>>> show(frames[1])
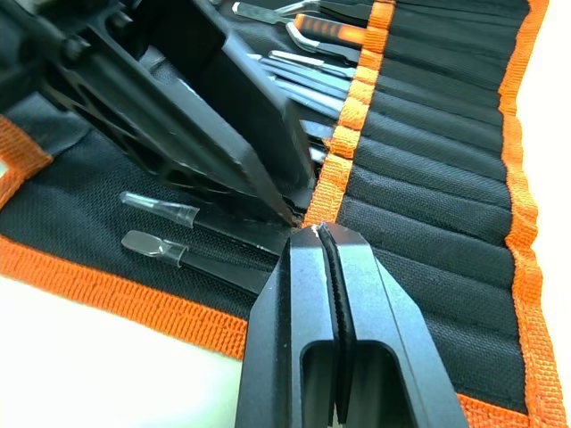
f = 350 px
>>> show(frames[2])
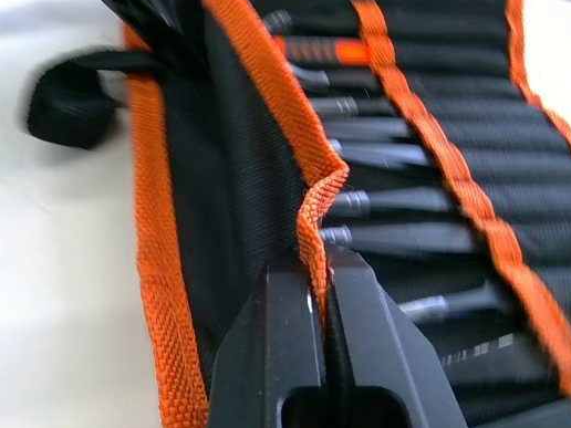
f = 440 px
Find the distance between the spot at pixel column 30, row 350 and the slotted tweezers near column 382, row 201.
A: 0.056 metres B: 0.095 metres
B

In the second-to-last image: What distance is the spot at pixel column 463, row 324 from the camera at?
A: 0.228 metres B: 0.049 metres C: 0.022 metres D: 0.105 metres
D

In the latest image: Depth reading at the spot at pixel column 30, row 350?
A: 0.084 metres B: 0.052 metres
A

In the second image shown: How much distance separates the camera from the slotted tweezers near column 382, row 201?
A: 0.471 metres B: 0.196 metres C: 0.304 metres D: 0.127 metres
D

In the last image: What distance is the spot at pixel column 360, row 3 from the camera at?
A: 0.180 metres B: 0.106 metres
A

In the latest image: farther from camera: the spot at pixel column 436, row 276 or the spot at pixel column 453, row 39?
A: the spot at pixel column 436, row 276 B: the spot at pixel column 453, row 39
B

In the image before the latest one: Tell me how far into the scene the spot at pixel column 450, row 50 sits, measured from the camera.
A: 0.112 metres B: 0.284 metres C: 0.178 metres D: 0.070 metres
C

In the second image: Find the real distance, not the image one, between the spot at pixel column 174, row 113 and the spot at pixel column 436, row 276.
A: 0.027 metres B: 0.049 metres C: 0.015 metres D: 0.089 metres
D

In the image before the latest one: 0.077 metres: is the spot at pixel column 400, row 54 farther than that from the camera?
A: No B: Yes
B

